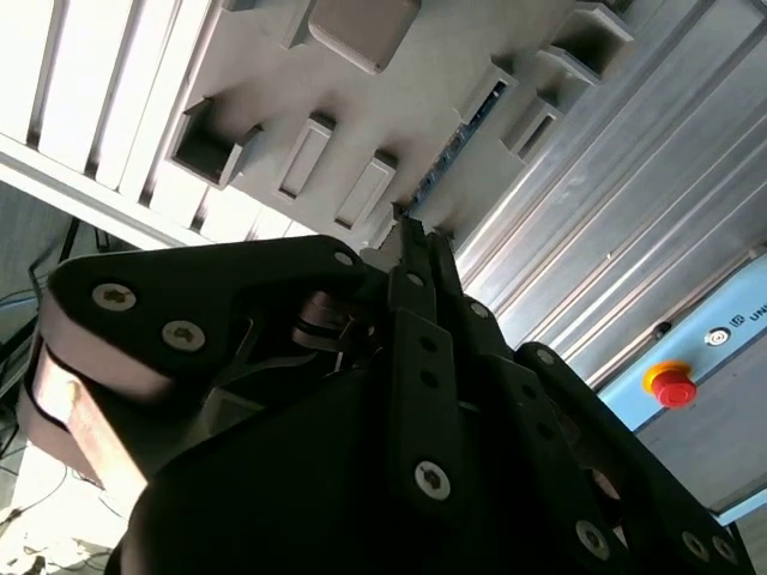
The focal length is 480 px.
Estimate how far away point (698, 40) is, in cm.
27.7
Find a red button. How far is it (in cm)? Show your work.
Position in the image: (675, 389)
Edges: (662, 371), (685, 405)
Apparent size = sqrt((685 - 662)^2 + (405 - 371)^2) = 41 px
Actual size: about 2.9 cm
Depth = focal length * actual size / apparent size = 480 * 2.9 / 41 = 34.0 cm
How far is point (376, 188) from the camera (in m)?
0.317
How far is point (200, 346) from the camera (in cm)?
7.6
